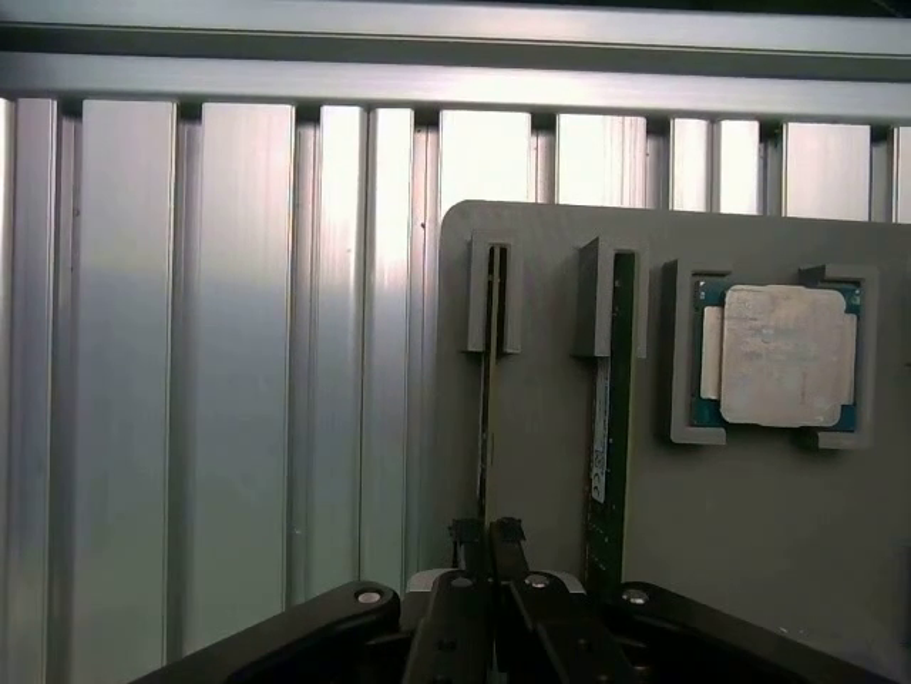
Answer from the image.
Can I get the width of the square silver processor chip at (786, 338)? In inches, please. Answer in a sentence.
The square silver processor chip at (786, 338) has a width of 1.6 in.
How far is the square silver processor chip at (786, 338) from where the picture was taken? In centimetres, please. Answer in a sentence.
The square silver processor chip at (786, 338) sits 17.1 cm from the camera.
